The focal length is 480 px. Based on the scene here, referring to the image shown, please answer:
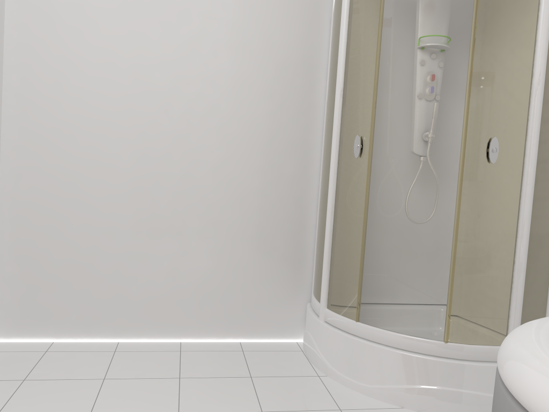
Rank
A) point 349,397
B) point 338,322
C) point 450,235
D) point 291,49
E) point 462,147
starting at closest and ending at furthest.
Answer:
point 462,147 < point 349,397 < point 338,322 < point 291,49 < point 450,235

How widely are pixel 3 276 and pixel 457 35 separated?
2.86 m

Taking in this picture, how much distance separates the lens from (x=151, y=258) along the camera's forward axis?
2.60 m

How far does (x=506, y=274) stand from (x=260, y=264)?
1.28 m

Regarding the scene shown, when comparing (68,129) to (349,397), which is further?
(68,129)

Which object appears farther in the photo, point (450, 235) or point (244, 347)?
point (450, 235)

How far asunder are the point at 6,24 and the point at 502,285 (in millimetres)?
2646

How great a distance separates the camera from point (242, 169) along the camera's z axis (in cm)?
266

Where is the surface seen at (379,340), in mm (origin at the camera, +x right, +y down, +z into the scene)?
(469, 602, 2129)

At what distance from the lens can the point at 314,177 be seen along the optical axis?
2.74m

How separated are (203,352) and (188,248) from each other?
1.85 feet

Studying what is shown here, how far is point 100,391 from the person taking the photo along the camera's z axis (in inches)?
79.2

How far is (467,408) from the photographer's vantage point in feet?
6.47

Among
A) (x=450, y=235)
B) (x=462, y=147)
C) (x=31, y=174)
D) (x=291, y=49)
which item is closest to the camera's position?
(x=462, y=147)

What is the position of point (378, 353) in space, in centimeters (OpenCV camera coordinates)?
(46, 66, 211)

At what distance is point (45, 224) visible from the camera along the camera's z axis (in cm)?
249

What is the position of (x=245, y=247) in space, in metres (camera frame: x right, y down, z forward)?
(-0.16, 0.23, 2.70)

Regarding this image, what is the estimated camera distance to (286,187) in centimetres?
271

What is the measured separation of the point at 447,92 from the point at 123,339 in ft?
7.69

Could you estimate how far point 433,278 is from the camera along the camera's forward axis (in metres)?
2.90

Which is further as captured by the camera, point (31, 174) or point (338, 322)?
point (31, 174)

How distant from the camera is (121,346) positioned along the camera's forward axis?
2538 millimetres

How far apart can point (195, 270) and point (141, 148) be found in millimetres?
727
